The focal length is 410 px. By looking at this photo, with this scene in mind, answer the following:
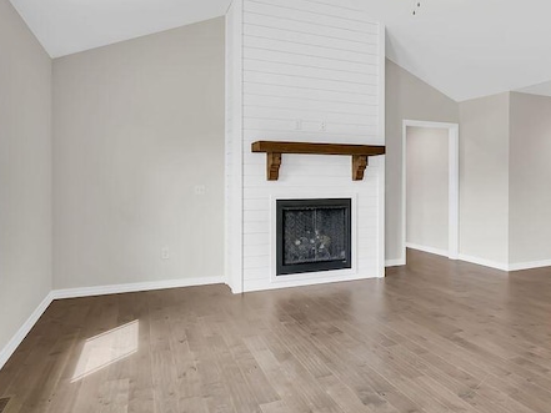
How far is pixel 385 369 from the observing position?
2706mm

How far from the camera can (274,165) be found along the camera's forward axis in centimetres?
453

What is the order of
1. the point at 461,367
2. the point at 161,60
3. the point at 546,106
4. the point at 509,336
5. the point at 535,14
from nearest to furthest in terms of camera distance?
the point at 461,367
the point at 509,336
the point at 535,14
the point at 161,60
the point at 546,106

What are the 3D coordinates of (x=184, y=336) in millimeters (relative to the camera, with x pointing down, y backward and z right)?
(1028, -3404, -715)

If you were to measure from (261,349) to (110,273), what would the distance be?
2380 millimetres

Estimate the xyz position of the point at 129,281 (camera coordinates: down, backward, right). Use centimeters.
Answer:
(83, -479, -161)

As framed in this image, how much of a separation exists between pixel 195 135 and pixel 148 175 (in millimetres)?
701

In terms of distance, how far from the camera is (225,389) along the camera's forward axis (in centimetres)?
253

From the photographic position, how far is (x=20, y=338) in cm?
337

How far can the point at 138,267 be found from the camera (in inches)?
189

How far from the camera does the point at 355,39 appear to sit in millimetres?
5022

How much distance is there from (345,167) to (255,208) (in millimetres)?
1245

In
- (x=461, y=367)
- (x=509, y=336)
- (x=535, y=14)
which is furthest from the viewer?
(x=535, y=14)

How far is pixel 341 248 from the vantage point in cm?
511

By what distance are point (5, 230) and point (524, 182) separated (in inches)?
232

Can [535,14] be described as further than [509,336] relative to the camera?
Yes

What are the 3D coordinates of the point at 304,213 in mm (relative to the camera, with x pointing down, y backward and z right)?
(86, -4944, 350)

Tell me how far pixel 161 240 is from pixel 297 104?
2215mm

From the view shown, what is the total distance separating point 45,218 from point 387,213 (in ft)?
13.7

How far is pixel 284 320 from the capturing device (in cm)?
374

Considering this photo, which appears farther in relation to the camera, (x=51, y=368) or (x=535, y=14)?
(x=535, y=14)

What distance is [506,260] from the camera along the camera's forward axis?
546cm

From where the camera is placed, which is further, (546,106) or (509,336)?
(546,106)
